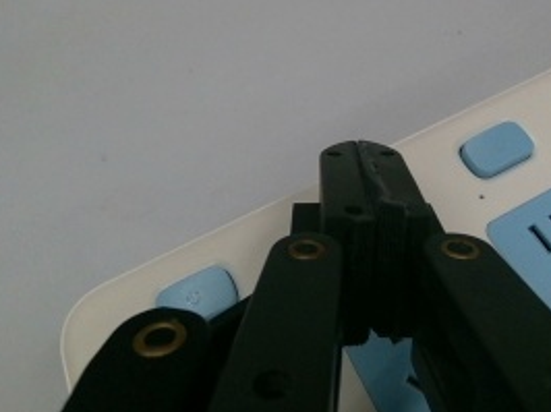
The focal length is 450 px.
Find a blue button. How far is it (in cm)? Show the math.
Location: (498, 150)
Endpoints: (487, 131), (506, 168)
Apparent size = sqrt((506 - 487)^2 + (168 - 131)^2) = 42 px
Actual size ≈ 1.1 cm
Distance = focal length * actual size / apparent size = 450 * 1.1 / 42 = 11.8 cm
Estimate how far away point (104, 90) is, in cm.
17.7
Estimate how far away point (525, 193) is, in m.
0.112
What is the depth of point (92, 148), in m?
0.163
